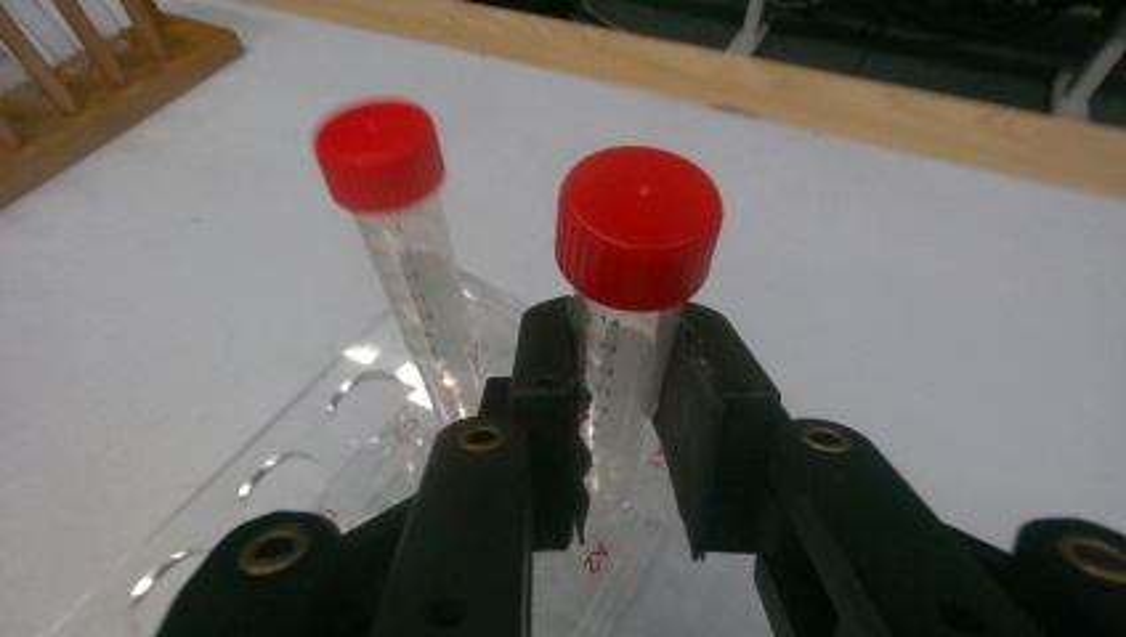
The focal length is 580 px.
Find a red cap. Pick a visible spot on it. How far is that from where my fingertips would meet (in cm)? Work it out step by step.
Where the fingertips would meet: pixel (607, 351), depth ≈ 11.2 cm
Red cap: pixel (638, 195), depth ≈ 5.9 cm
Forward = object depth - fingertip depth = 5.9 - 11.2 = -5.3 cm
Right of the fingertips ≈ -0.1 cm
Down from the fingertips ≈ -1.9 cm
Straight-line distance = sqrt(forward^2 + right^2 + down^2) = sqrt((-5.3)^2 + (-0.1)^2 + (-1.9)^2) = 5.6 cm
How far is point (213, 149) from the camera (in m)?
0.305
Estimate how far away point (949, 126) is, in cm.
33.0
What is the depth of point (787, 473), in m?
0.067
